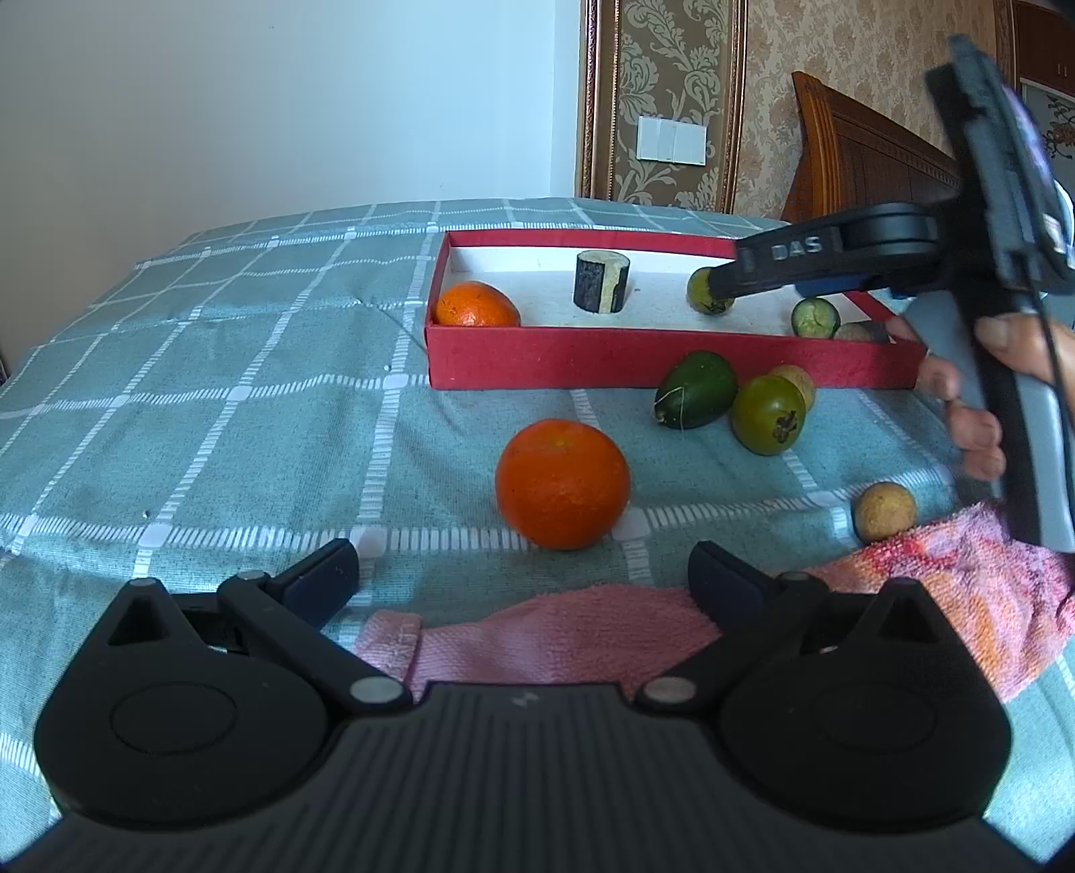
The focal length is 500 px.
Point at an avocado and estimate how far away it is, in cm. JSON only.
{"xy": [695, 390], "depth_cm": 20.6}
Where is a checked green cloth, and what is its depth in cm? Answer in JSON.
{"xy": [201, 403], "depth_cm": 22.4}
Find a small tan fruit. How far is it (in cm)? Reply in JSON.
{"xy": [883, 512], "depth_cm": 14.9}
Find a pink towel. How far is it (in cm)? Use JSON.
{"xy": [571, 632], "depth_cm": 11.8}
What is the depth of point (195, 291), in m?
0.365
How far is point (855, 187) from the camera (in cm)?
99.8
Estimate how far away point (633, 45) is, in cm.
70.3
